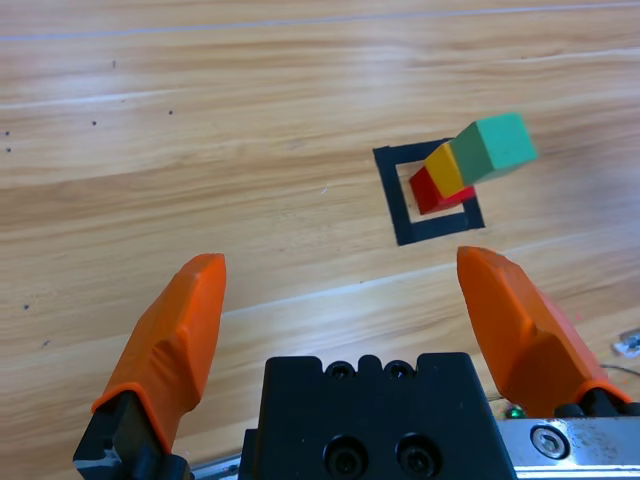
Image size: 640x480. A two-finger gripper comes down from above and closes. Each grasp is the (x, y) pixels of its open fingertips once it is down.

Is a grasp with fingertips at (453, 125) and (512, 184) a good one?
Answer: Yes

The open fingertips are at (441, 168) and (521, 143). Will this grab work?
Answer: Yes

